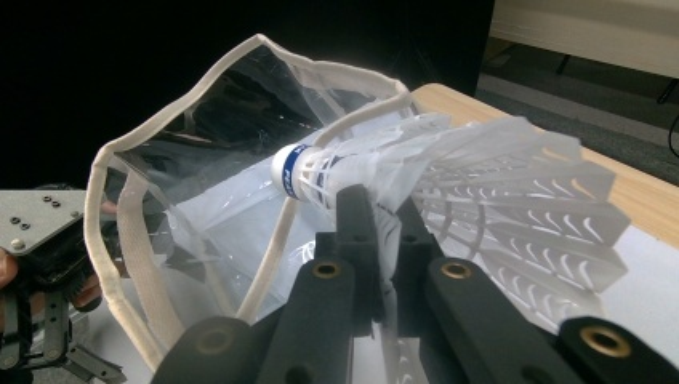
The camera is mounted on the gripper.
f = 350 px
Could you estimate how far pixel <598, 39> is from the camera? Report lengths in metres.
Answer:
1.28m.
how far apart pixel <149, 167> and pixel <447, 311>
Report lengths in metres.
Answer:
0.30m.
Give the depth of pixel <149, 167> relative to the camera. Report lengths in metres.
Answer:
0.30m.
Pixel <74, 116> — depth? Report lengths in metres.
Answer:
0.66m.
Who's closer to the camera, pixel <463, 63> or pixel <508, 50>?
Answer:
Pixel <463, 63>.
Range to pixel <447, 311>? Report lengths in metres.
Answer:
0.06m.
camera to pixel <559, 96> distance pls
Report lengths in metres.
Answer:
1.63m.
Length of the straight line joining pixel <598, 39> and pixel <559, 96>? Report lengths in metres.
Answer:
0.38m.
